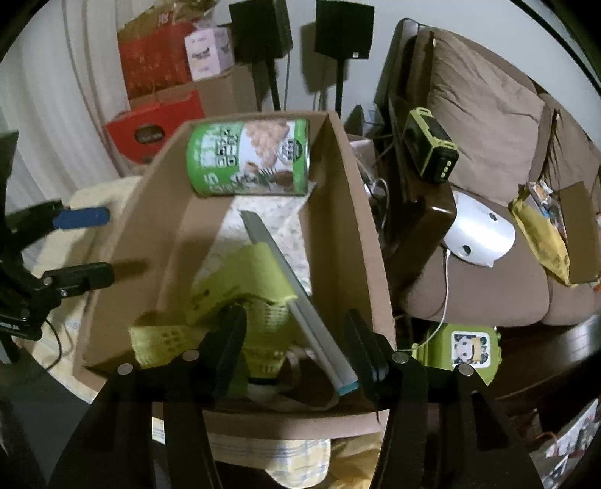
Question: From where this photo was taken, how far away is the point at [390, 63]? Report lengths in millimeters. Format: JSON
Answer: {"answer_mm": 684}

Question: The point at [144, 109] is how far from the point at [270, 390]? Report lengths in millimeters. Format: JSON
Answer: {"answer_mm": 741}

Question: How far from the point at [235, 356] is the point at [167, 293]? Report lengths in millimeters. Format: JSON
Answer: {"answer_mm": 196}

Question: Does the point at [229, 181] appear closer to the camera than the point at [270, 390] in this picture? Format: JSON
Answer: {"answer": false}

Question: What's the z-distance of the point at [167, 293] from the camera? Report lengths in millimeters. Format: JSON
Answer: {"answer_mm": 234}

